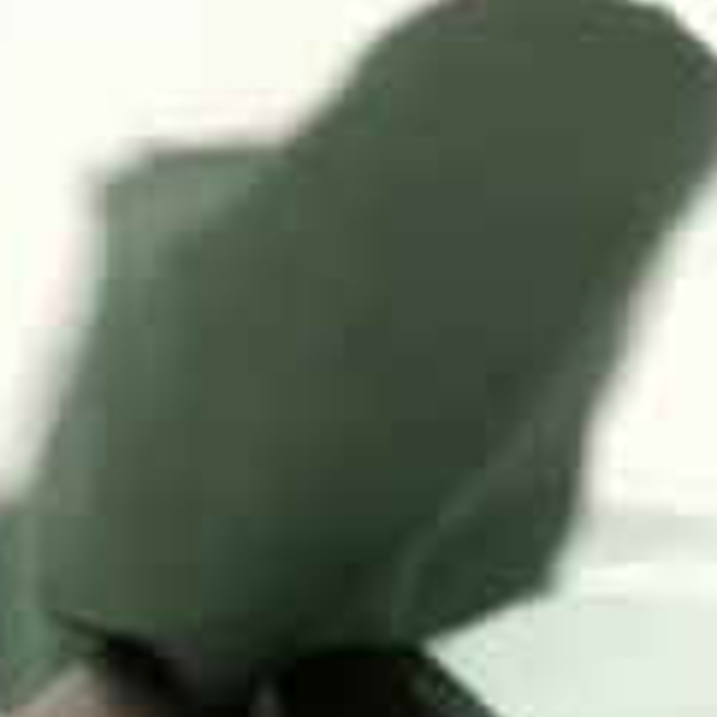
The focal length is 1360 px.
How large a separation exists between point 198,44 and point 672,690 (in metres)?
0.25

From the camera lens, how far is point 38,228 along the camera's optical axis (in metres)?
0.46

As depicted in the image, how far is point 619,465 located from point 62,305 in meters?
0.19

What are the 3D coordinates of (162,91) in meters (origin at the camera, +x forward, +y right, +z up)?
(0.450, -0.065, 0.089)

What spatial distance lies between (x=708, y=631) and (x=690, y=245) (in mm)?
106

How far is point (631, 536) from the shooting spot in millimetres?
387

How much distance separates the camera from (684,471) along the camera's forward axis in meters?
0.39

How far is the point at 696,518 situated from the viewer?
0.38 m

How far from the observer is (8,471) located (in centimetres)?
44.9

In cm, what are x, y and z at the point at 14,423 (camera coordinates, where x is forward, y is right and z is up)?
(45.2, -11.6, -2.2)

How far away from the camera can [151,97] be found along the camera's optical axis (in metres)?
0.45

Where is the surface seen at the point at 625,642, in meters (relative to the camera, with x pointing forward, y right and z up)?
(0.384, 0.073, -0.078)

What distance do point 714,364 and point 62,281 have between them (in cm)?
21.0

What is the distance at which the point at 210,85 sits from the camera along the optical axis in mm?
445

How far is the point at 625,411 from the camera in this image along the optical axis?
39.1 cm

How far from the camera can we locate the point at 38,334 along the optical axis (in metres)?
0.45
